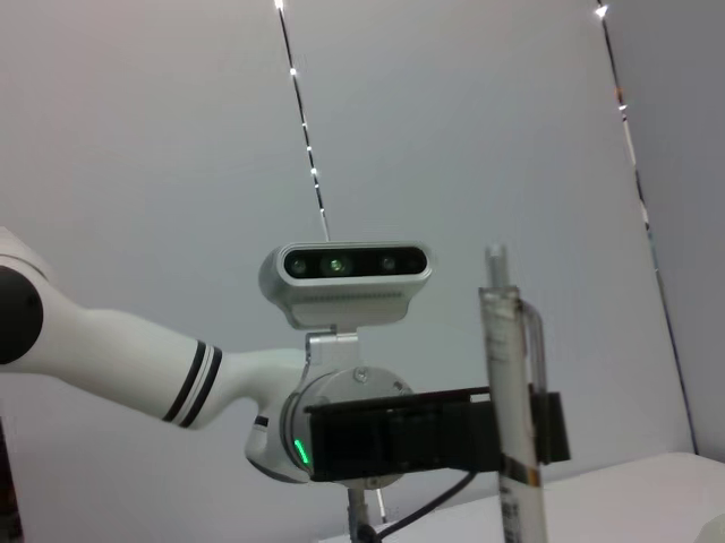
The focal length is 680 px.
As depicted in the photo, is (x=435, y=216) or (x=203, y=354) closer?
(x=203, y=354)

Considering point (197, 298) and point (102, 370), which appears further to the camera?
point (197, 298)

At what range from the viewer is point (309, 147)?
848 mm

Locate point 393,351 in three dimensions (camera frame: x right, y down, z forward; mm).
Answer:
(29, 97, 846)

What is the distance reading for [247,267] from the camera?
82.8cm

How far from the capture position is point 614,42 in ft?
2.880

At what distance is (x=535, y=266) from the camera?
2.855 ft

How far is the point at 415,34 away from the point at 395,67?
49 mm

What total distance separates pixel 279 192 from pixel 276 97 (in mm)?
118

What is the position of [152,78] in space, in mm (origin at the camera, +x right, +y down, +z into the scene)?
(-261, -233, 828)

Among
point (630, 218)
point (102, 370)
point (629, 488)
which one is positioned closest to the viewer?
point (102, 370)

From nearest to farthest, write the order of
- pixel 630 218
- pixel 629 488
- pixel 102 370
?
1. pixel 102 370
2. pixel 629 488
3. pixel 630 218

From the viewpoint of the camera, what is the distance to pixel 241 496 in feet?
2.668

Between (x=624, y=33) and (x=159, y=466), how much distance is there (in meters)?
0.765

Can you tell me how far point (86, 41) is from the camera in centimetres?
82.1

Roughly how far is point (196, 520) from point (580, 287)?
546 mm

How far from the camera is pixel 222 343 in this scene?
819mm

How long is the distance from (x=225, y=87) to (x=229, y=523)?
1.708ft

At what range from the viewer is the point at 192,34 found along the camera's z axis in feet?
2.753

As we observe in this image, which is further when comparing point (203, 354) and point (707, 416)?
point (707, 416)

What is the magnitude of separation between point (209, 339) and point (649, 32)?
62.9 cm

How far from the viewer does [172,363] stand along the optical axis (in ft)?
1.463

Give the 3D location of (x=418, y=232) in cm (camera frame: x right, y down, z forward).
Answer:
(6.1, -5.1, 85.6)
